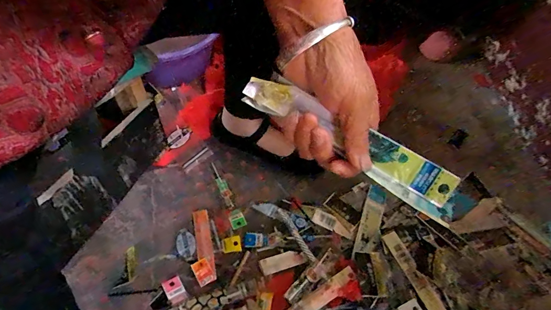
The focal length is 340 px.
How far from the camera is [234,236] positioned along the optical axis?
0.553 m

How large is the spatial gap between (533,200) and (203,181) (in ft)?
2.255

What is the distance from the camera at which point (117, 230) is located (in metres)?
0.560

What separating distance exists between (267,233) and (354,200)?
163mm

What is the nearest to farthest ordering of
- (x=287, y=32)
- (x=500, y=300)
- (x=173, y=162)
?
(x=287, y=32)
(x=500, y=300)
(x=173, y=162)

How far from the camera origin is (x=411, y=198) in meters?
0.249

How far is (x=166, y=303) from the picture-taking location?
482 mm

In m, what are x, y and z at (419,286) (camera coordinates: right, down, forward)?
(0.210, 0.192, 0.485)

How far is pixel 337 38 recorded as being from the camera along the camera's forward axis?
0.230 meters

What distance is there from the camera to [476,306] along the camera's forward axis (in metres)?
0.481

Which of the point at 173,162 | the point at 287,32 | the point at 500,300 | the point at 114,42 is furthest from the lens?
the point at 173,162

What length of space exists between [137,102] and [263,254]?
12.31 inches

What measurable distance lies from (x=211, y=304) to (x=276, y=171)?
0.268 metres

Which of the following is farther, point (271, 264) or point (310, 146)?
point (271, 264)

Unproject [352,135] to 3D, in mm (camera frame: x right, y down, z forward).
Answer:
(53, -13, 232)

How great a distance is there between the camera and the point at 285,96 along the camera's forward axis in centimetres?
26.1

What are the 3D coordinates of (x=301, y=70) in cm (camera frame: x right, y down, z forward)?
(1.8, -6.1, 24.4)

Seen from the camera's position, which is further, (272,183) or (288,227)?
(272,183)

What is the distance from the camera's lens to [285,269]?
518 millimetres

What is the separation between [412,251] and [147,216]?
43.9cm

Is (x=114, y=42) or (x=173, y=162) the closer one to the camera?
(x=114, y=42)

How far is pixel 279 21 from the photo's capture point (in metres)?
0.254
